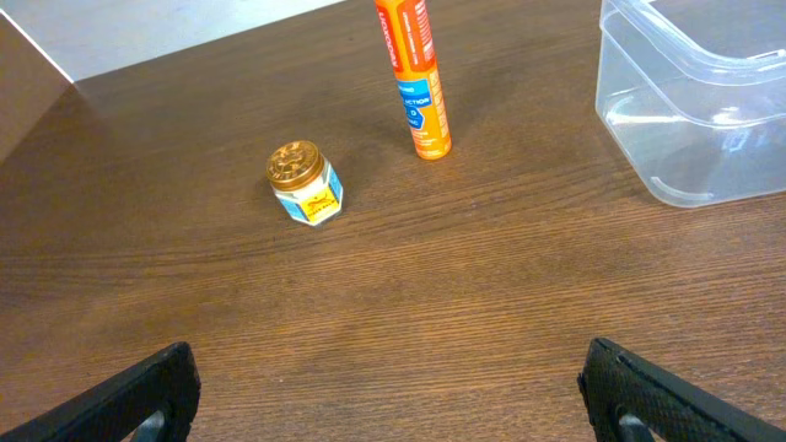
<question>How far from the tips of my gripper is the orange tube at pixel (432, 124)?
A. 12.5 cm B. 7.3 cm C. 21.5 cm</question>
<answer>C.</answer>
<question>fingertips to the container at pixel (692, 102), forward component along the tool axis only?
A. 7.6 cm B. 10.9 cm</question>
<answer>B.</answer>
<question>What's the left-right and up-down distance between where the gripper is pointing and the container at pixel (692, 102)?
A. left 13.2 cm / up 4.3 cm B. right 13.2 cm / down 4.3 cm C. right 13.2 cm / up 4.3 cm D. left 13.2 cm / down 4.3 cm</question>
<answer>C.</answer>
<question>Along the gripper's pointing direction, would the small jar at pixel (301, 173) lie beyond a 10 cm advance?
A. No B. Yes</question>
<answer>B.</answer>
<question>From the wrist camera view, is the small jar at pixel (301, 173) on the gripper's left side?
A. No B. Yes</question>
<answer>B.</answer>
